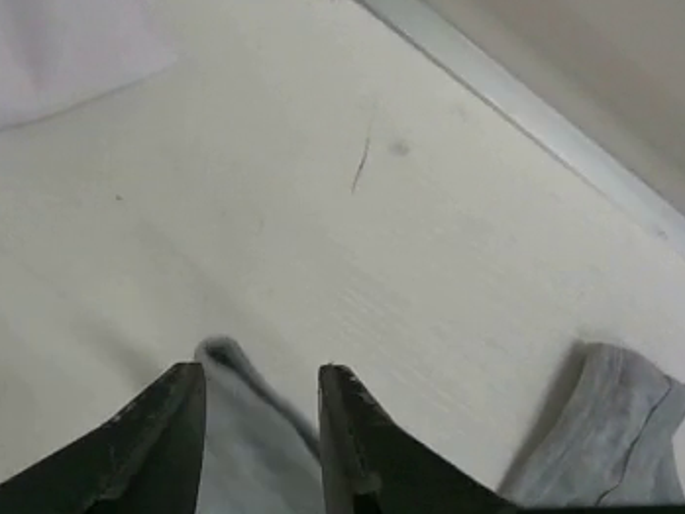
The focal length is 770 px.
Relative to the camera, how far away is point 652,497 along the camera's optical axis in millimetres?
344

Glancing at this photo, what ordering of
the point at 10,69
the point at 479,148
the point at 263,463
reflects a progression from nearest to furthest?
the point at 10,69 < the point at 263,463 < the point at 479,148

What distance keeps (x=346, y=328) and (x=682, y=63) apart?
6.72 inches

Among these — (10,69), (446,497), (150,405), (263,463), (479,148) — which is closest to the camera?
(446,497)

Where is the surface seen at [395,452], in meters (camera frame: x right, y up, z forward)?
(0.007, -0.025, 0.096)

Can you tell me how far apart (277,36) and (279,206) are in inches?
2.83

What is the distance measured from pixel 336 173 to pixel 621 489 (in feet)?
0.606

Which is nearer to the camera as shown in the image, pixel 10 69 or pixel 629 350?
pixel 10 69

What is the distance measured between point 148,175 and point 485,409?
165mm

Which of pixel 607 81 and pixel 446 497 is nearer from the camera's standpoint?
pixel 446 497

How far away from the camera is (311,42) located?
0.320m

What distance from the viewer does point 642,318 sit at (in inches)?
14.27

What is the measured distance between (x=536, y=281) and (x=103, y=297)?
0.611 feet

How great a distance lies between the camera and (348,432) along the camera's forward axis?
0.339 feet

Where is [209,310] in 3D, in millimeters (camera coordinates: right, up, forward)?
(-49, -20, 278)

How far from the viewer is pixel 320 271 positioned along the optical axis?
30.0 cm

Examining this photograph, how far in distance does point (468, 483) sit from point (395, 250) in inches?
9.07

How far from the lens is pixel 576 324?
0.346 metres

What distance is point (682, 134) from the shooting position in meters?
0.351

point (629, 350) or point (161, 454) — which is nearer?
point (161, 454)

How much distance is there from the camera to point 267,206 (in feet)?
0.974

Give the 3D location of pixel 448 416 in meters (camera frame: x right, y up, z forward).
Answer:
(0.042, -0.065, 0.310)

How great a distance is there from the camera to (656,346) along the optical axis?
0.363m
